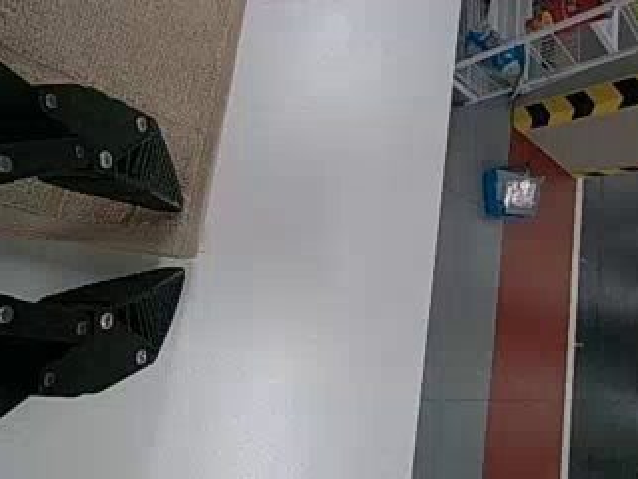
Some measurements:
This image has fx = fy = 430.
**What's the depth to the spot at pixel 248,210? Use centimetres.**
23.9 cm

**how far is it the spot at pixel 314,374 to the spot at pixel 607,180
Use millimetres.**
3436 mm

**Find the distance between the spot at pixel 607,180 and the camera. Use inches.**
117.3 in

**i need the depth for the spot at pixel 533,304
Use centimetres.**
217.7 cm

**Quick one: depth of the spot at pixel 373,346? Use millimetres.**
295 mm

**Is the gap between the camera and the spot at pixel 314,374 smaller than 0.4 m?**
yes

